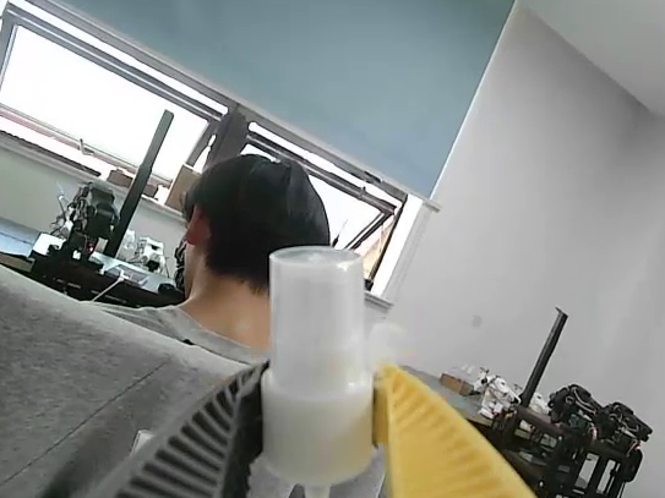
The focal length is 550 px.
In this image, the depth of the spot at (7, 202) is roughly 2.41 meters.
The distance separating the spot at (156, 26) and the spot at (500, 228) is roughly 2.04 meters.
As the crow flies, the spot at (14, 203) to the spot at (221, 237) is 2.12 meters.
Measured from the camera, the farther of the spot at (500, 228) and the spot at (156, 26) is the spot at (500, 228).
Of the two, the spot at (221, 237) and the spot at (14, 203), the farther is the spot at (14, 203).
